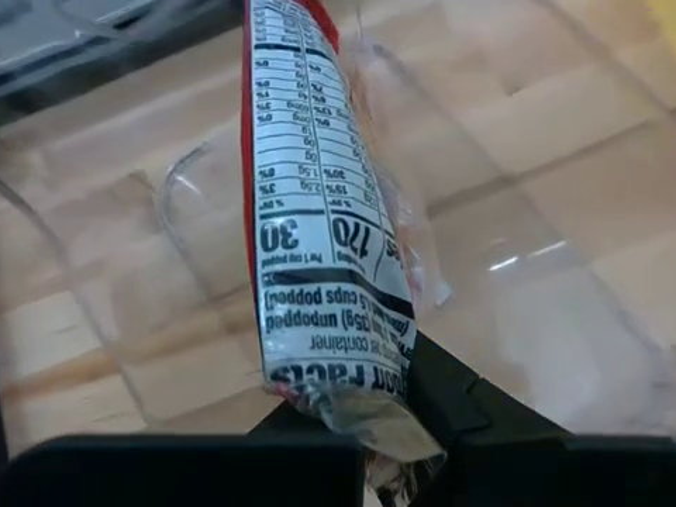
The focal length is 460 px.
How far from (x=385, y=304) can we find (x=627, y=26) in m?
0.23

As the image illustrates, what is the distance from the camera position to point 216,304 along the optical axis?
0.22 metres

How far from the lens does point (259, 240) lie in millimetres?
81

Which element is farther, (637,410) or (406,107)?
(406,107)

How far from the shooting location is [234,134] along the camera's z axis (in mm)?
237

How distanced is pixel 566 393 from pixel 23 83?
0.31 meters

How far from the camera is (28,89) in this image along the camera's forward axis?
246 mm

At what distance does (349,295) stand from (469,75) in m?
0.19

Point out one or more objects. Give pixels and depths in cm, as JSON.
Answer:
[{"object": "red-and-white food packet", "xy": [320, 211], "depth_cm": 8.3}]

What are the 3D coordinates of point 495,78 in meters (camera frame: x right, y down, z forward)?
(0.078, -0.087, 0.227)

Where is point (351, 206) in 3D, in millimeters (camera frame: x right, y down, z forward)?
(3, -9, 87)

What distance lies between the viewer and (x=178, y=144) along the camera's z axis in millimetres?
240

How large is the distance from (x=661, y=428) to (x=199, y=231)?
22.3 centimetres

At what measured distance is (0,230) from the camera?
0.24 metres

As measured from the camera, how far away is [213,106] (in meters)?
0.24

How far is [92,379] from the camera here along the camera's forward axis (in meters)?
0.22

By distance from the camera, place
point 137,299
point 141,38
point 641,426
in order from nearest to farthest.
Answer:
1. point 641,426
2. point 137,299
3. point 141,38

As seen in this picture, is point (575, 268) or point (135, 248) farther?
point (135, 248)
